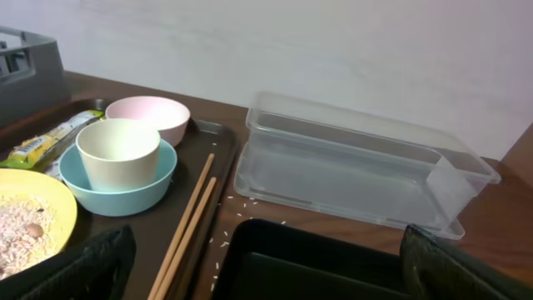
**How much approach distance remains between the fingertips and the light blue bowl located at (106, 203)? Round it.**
Roughly 15 centimeters.

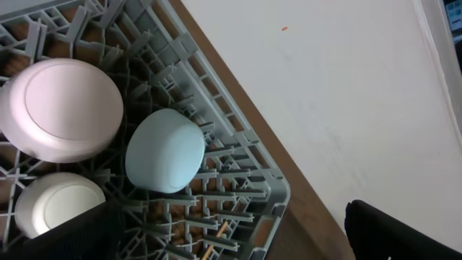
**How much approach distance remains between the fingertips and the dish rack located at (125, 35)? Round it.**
Roughly 34 centimeters.

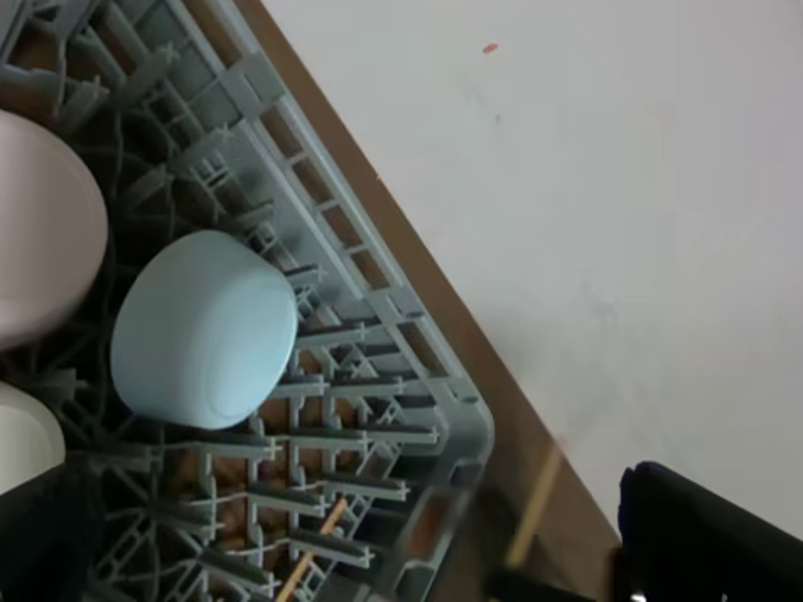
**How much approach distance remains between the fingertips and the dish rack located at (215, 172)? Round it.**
Roughly 34 centimeters.

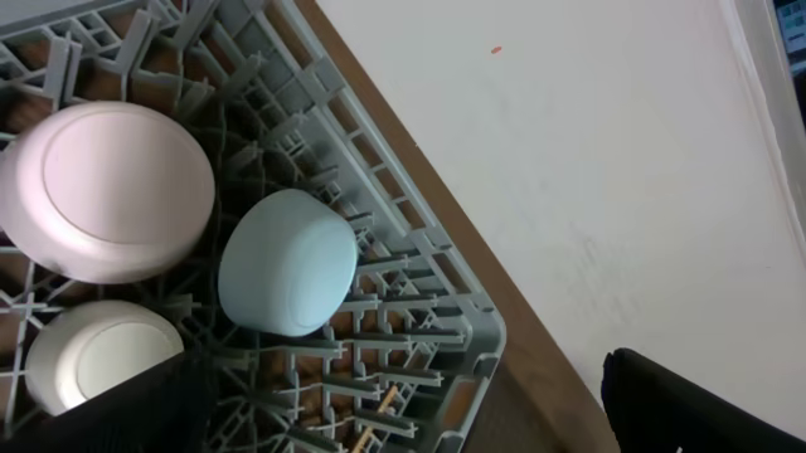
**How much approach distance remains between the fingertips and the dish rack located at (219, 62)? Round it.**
Roughly 34 centimeters.

